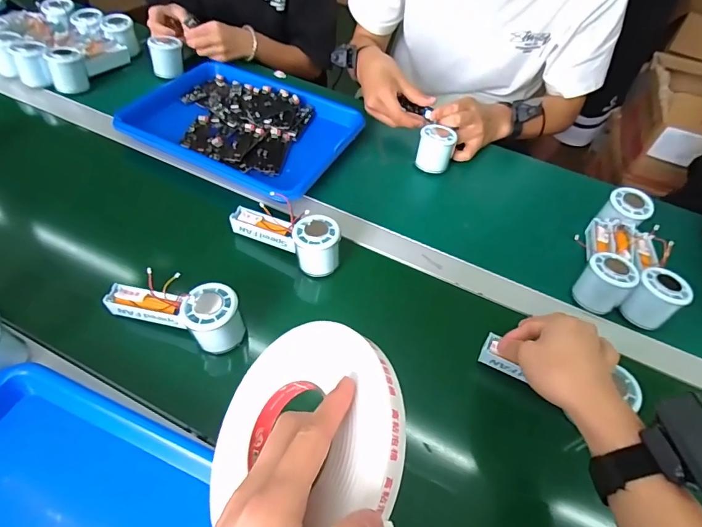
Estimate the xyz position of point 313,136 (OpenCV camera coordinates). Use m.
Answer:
(-0.063, -0.211, 0.711)

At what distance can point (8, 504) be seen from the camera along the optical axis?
41.5cm

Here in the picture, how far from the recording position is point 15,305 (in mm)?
1160

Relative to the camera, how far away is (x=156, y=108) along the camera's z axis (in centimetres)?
72.1

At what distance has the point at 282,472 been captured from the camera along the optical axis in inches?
8.26

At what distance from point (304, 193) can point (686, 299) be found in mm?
490

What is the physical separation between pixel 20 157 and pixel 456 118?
2.580ft

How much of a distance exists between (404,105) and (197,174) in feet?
1.22

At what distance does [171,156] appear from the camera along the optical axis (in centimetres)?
64.8

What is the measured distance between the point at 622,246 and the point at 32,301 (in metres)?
1.41

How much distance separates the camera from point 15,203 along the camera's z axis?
867 millimetres

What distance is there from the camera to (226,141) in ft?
2.22

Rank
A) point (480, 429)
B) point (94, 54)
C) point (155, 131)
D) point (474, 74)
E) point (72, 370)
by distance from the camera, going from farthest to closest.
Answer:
point (474, 74) → point (94, 54) → point (155, 131) → point (480, 429) → point (72, 370)

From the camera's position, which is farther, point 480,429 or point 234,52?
point 234,52

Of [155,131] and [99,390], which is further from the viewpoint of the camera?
[155,131]

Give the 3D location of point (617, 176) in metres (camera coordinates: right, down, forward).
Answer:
(0.716, -0.233, 1.149)

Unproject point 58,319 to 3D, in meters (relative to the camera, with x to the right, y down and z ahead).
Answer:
(-0.911, 0.174, 1.333)

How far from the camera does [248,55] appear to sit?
84.5 centimetres

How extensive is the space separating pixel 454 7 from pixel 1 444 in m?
0.93

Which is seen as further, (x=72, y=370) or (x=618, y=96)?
(x=618, y=96)

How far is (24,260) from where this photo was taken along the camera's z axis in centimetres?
103.4

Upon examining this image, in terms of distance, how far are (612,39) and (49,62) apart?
996 millimetres

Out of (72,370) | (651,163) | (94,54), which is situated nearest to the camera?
(72,370)
